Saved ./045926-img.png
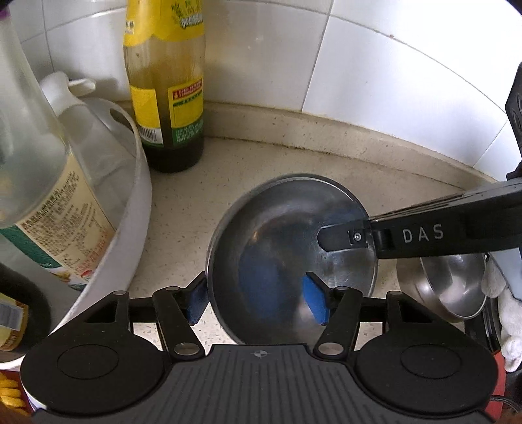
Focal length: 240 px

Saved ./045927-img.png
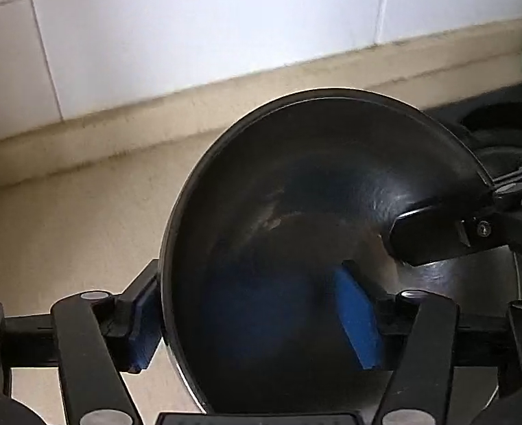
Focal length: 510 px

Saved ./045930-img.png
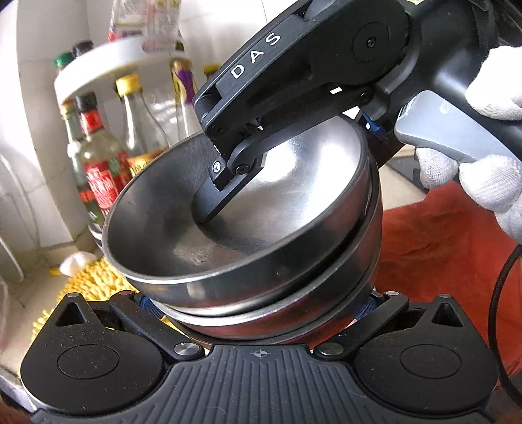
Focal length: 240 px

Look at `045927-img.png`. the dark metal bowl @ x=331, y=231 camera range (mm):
163
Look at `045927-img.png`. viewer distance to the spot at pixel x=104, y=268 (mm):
378
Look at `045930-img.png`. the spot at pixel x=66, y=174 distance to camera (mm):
384
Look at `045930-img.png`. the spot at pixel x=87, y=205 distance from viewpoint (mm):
363
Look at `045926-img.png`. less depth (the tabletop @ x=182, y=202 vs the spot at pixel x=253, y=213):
spot at pixel x=253, y=213
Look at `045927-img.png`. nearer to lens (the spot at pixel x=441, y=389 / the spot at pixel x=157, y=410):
spot at pixel x=441, y=389
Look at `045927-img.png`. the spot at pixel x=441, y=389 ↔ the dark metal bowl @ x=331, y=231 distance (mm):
95
